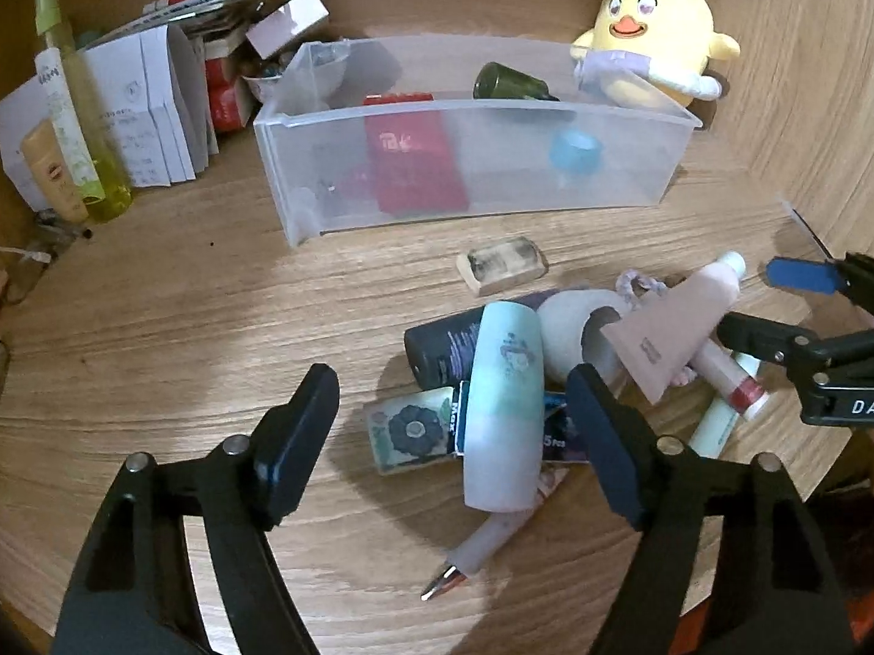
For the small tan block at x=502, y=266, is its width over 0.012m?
yes
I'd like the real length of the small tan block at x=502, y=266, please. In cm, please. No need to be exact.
4
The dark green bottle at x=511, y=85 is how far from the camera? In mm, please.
273
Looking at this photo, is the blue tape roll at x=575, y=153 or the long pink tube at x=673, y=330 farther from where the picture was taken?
blue tape roll
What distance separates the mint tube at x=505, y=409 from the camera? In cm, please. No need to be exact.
10
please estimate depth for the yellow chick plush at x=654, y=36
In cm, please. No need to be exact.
28
